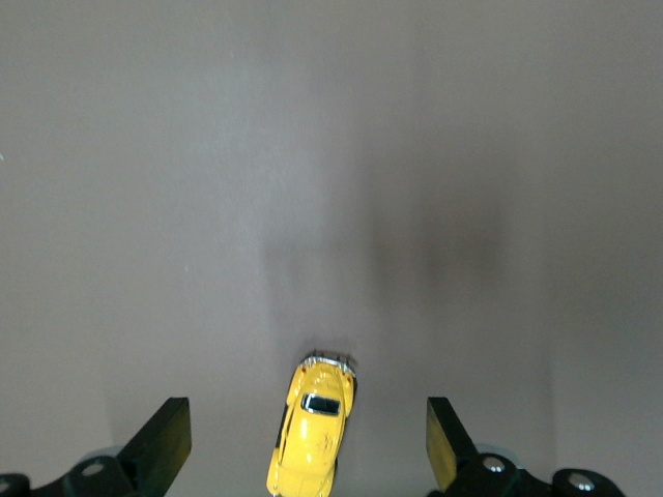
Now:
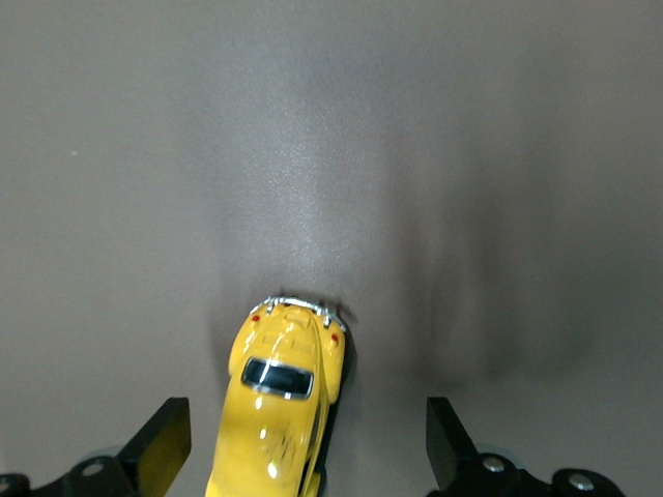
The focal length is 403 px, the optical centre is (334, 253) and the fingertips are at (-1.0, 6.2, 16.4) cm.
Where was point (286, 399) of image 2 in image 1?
[325, 416]
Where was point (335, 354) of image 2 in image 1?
[349, 389]
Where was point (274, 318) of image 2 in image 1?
[314, 369]
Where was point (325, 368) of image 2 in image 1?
[345, 397]
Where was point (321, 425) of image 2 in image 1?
[342, 430]
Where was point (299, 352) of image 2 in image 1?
[331, 389]
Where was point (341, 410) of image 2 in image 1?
[349, 421]
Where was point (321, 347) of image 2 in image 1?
[342, 385]
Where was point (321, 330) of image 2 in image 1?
[341, 376]
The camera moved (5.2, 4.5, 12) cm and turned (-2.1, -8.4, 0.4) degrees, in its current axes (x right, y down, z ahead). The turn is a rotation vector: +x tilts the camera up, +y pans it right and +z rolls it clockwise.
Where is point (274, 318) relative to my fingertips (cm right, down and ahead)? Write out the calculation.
In image 1: (314, 369)
Lens distortion: small
With the camera's turn undone = (314, 369) rotated by (2.1, 8.4, -0.4) degrees = (374, 353)
Disparity in x = 374 − 274 = 100 px
Pixels from centre = 374 − 334 = 40 px
Depth = (focal length × move right − pixels from centre × move ahead) / disparity = (403 × 5.2 − 40 × 12) / 100 = (2095.6 − 480) / 100 = 1615.6 / 100 = 16.2 cm
Right of the camera = (x − centre x) × depth / focal length = (274 − 334) × 16.2 / 403 = -2.4 cm
Down from the camera = (y − centre y) × depth / focal length = (318 − 253) × 16.2 / 403 = 2.6 cm
From the fingertips = (right, down, depth) − fingertips = (-2.4, 2.6, 16.2) − (-1.0, 6.2, 16.4) = (-1.4, -3.6, -0.2) cm
Is that point where the fingertips would close? no
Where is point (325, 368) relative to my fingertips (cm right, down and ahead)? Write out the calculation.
In image 1: (345, 397)
Lens distortion: small
With the camera's turn undone = (345, 397) rotated by (2.1, 8.4, -0.4) degrees = (405, 382)
Disparity in x = 405 − 325 = 80 px
Pixels from centre = 405 − 334 = 71 px
Depth = (focal length × move right − pixels from centre × move ahead) / disparity = (403 × 5.2 − 71 × 12) / 80 = (2095.6 − 852) / 80 = 1243.6 / 80 = 15.5 cm
Right of the camera = (x − centre x) × depth / focal length = (325 − 334) × 15.5 / 403 = -0.3 cm
Down from the camera = (y − centre y) × depth / focal length = (368 − 253) × 15.5 / 403 = 4.4 cm
From the fingertips = (right, down, depth) − fingertips = (-0.3, 4.4, 15.5) − (-1.0, 6.2, 16.4) = (0.7, -1.8, -0.9) cm
Is that point where the fingertips would close? no
